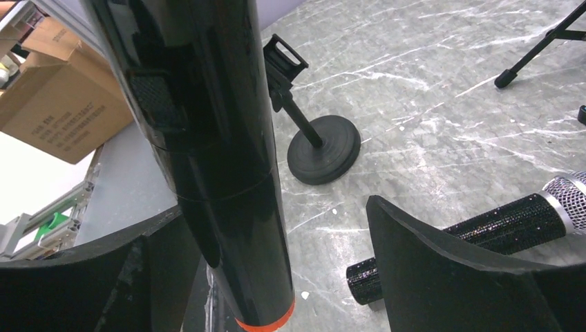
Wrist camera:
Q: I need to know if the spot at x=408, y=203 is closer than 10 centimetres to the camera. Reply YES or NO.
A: NO
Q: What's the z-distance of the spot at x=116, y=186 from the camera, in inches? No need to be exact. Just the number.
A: 29
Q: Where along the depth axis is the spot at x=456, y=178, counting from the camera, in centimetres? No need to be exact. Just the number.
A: 33
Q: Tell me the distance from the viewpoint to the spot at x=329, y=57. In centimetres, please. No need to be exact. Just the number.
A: 57
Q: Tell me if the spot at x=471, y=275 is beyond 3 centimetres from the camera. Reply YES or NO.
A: YES
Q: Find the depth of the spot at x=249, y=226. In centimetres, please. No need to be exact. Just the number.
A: 9
